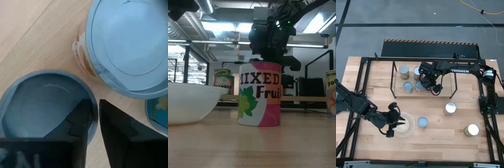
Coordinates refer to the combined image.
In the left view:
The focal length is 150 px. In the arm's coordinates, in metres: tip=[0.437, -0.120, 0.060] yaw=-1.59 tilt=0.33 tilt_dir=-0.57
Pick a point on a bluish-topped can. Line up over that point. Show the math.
Bluish-topped can: at (135, 42)
Spot straight below the gripper: (93, 110)
Gap right in the image ≈ 0.015 m
Gap up in the image ≈ 0.043 m
Image right, in the arm's axes = (cos(yaw), sin(yaw)) = (cos(-1.59), sin(-1.59)) = (-0.019, -1.000)
Image up, in the arm's axes = (-sin(yaw), cos(yaw)) = (1.000, -0.019)
Move = gap right · image right + gap up · image up = 0.015 · (-0.019, -1.000) + 0.043 · (1.000, -0.019) = (0.043, -0.016) m
Target = tip + move = (0.437, -0.120) + (0.043, -0.016) = (0.480, -0.136) m
Length of the move = √(0.043² + (-0.016)²) = 0.046 m
Lined up before the move (within 0.02 m)? 0.046 ≥ 0.02, so no
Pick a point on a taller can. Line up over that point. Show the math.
Taller can: at (144, 42)
Spot straight below the gripper: (93, 110)
Gap right in the image ≈ 0.020 m
Gap up in the image ≈ 0.043 m
Image right, in the arm's axes = (cos(yaw), sin(yaw)) = (cos(-1.59), sin(-1.59)) = (-0.019, -1.000)
Image up, in the arm's axes = (-sin(yaw), cos(yaw)) = (1.000, -0.019)
Move = gap right · image right + gap up · image up = 0.020 · (-0.019, -1.000) + 0.043 · (1.000, -0.019) = (0.043, -0.021) m
Target = tip + move = (0.437, -0.120) + (0.043, -0.021) = (0.480, -0.141) m
Length of the move = √(0.043² + (-0.021)²) = 0.048 m
Lined up before the move (within 0.02 m)? 0.048 ≥ 0.02, so no
